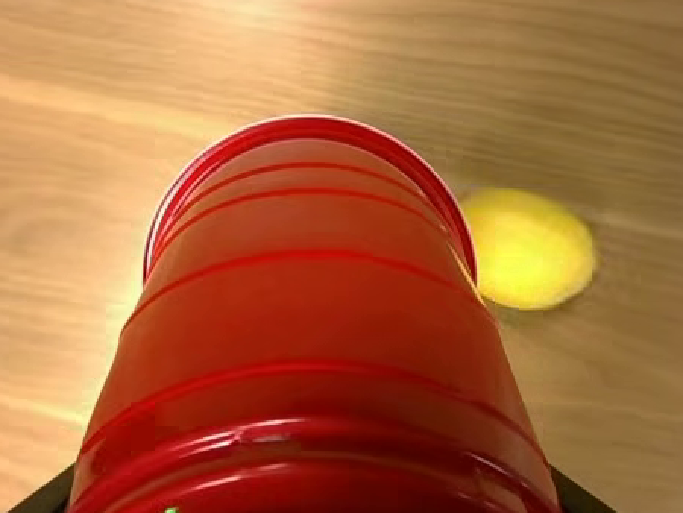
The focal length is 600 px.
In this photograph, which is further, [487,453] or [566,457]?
[566,457]

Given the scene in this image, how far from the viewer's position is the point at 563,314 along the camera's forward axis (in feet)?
0.975

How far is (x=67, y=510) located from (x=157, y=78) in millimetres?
255

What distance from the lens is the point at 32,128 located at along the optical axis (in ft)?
0.941

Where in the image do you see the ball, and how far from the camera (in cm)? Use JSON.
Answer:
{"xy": [528, 249], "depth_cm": 26.0}

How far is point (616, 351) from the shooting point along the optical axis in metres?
0.299

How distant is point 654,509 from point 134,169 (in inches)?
12.49

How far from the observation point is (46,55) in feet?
0.926

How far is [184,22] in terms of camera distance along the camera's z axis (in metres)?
0.280

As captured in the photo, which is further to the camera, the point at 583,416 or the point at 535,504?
the point at 583,416

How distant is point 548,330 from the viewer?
0.298 metres

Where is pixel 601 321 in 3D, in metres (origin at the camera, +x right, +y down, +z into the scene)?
(0.127, 0.032, 0.297)

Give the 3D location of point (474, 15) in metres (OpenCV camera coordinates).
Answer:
(0.060, -0.110, 0.279)

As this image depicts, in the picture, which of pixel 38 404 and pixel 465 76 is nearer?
pixel 465 76

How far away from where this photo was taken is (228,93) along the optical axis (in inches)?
11.19

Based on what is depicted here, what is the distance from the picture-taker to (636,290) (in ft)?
0.969

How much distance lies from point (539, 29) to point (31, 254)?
27.0cm

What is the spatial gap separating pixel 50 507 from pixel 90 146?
0.254 m
